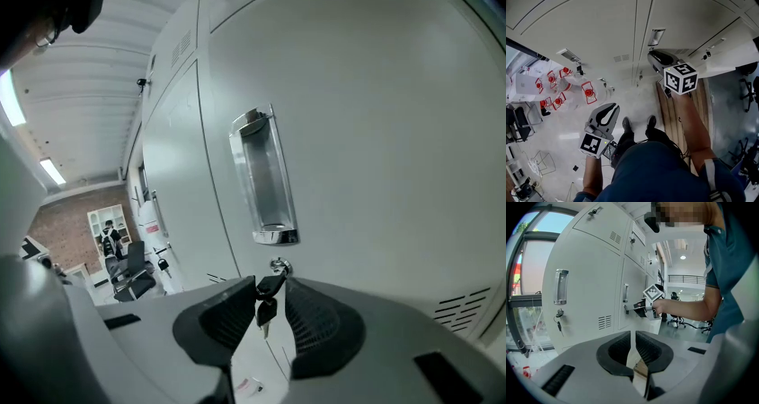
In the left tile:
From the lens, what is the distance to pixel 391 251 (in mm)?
61

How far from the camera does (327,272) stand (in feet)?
0.294

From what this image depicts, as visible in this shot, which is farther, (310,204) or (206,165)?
(206,165)

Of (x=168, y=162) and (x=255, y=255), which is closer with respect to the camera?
(x=255, y=255)

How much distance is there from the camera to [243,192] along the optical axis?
127 mm

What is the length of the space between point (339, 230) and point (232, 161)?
11.1 cm

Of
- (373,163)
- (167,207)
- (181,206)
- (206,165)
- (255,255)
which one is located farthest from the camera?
(167,207)

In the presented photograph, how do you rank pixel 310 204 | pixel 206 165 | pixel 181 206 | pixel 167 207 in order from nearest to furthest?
1. pixel 310 204
2. pixel 206 165
3. pixel 181 206
4. pixel 167 207

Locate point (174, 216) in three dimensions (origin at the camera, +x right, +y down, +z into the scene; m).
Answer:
(-0.150, 0.028, 0.244)

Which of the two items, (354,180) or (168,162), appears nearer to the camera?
(354,180)

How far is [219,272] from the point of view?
0.194 meters

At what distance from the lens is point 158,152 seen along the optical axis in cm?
24.6

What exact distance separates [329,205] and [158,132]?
32.4cm

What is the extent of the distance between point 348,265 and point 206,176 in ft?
0.560

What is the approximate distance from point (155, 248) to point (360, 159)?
1.663 meters

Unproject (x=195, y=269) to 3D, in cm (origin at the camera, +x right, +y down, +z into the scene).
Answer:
(-11.7, 13.1, 24.4)

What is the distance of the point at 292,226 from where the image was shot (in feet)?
0.335

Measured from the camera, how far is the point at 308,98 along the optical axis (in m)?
0.078

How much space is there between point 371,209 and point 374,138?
4.5 centimetres

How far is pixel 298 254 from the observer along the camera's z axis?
4.06 inches

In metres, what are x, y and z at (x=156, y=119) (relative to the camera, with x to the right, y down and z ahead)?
(-0.208, -0.176, 0.239)

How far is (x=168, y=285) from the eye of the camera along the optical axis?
1.163 meters

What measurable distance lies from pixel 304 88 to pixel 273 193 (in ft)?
0.274
